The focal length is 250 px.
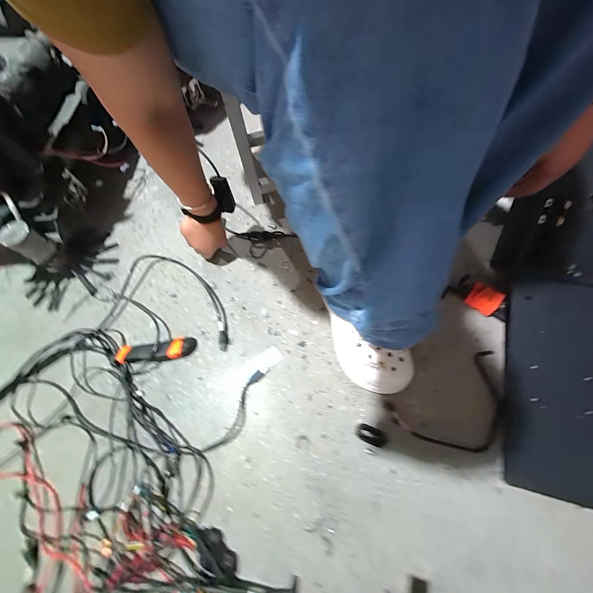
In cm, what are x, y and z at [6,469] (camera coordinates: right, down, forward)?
(-49.8, 29.7, 43.3)

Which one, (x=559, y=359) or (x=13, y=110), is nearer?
(x=559, y=359)

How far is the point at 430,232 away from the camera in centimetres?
21.6

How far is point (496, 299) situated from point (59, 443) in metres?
0.815

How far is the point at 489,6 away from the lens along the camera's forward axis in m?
0.118

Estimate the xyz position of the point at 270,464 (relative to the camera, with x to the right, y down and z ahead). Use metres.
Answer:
(-0.044, 0.278, 0.417)

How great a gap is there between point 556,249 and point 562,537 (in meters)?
0.456

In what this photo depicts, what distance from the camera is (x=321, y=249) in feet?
0.840

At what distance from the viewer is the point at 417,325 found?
0.314m

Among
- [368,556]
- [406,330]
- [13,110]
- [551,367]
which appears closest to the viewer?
[406,330]

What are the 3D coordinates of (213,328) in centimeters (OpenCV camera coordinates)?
(-17.2, 6.7, 52.5)

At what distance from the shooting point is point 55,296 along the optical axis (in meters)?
0.564

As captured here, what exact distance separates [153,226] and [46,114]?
0.295 metres

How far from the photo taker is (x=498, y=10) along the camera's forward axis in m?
0.119

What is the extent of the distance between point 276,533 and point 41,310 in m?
0.649

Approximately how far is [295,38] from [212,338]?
1.572ft

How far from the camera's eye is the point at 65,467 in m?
0.417

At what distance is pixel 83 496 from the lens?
0.405 metres

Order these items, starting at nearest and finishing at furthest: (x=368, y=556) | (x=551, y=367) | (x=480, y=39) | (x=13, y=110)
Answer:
(x=480, y=39)
(x=368, y=556)
(x=551, y=367)
(x=13, y=110)

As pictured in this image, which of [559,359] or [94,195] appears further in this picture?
[94,195]

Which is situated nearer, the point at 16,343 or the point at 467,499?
the point at 467,499

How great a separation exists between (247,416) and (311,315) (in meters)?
0.220

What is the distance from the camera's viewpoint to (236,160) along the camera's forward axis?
715mm
